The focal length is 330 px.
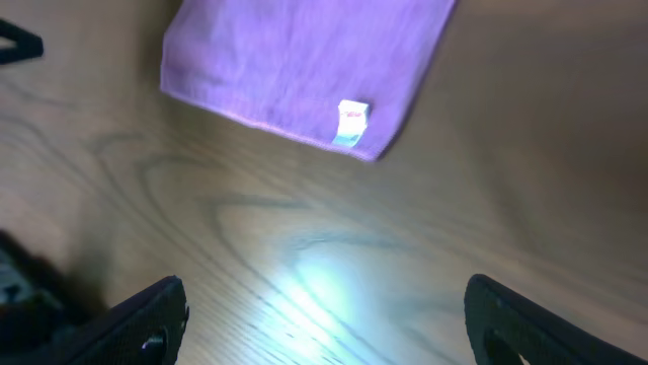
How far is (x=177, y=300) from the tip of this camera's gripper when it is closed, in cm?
4.0

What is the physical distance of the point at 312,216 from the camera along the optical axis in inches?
10.54

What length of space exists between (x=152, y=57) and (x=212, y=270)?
254mm

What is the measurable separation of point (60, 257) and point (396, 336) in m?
0.407

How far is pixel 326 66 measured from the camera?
277mm

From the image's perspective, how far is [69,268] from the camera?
0.386 metres

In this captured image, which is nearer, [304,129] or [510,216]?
[510,216]

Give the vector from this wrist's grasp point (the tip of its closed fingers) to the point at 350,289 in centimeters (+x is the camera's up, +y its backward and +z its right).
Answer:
(-4.7, -15.2, 2.3)

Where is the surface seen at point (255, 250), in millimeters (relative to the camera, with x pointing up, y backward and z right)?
(-61, -285, -57)

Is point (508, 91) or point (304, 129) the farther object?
point (304, 129)

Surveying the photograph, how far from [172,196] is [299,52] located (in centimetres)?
19.0

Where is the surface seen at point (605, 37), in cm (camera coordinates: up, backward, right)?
(9.0, -20.3, 17.8)

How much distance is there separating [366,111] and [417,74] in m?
0.047

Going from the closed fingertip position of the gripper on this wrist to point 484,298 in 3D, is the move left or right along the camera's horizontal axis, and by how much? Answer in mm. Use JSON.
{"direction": "right", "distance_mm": 43}

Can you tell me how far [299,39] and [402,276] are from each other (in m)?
0.217

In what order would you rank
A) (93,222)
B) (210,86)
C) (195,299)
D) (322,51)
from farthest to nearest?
(93,222) → (210,86) → (195,299) → (322,51)

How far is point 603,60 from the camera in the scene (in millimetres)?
202

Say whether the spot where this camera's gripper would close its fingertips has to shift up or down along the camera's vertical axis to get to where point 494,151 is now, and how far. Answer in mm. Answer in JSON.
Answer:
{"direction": "up", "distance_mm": 55}

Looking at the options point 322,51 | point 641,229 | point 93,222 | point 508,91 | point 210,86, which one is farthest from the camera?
point 93,222

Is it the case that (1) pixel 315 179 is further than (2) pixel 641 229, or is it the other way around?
(1) pixel 315 179

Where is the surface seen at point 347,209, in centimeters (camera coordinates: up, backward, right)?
(-2.2, -25.6, 2.1)

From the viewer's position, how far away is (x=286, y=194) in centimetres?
28.0

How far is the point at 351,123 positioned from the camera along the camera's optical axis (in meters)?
0.260

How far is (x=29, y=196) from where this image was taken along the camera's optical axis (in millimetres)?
441

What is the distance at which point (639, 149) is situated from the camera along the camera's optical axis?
189 millimetres

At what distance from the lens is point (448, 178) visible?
0.753 feet

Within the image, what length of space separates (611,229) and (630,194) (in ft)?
0.075
